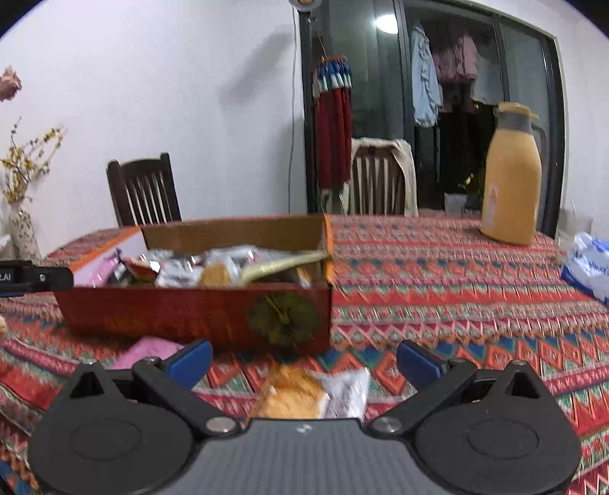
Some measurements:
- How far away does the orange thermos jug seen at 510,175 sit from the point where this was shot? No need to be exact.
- 0.45 m.
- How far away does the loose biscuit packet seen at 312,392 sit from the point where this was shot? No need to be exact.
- 0.19 m.
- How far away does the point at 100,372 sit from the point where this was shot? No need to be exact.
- 0.07 m.
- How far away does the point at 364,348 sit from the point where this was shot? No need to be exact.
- 0.25 m.
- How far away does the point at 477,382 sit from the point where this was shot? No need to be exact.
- 0.08 m.
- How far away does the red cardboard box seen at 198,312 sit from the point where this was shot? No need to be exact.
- 0.23 m.
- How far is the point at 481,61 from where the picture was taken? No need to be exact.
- 1.75 m.
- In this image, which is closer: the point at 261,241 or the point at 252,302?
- The point at 252,302.
